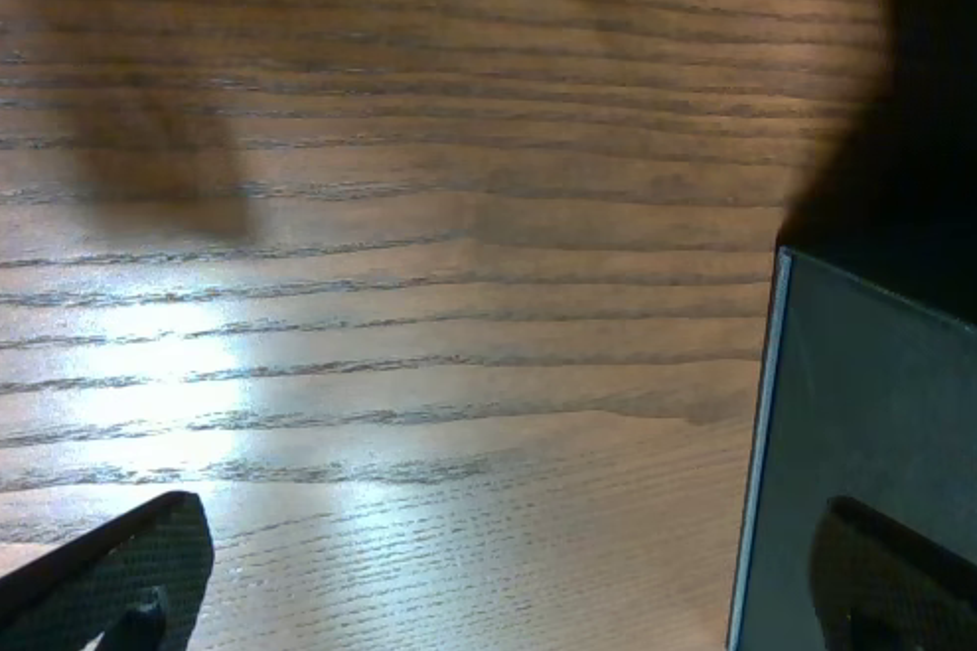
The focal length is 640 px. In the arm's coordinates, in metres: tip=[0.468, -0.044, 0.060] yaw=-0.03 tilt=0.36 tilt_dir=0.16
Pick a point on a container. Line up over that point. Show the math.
Container: at (895, 419)
Where the gripper would land: (400, 337)
Gap right in the image ≈ 0.113 m
Gap up in the image ≈ -0.018 m
Image right, in the arm's axes = (cos(yaw), sin(yaw)) = (cos(-0.03), sin(-0.03)) = (1.000, -0.030)
Image up, in the arm's axes = (-sin(yaw), cos(yaw)) = (0.030, 1.000)
Move = gap right × image right + gap up × image up = 0.113 × (1.000, -0.030) + (-0.018) × (0.030, 1.000) = (0.112, -0.021) m
Goal = tip + move = (0.468, -0.044) + (0.112, -0.021) = (0.580, -0.065) m
Length of the move = √(0.112² + (-0.021)²) = 0.114 m
Lined up before moving (within 0.02 m)? 0.114 ≥ 0.02, so no
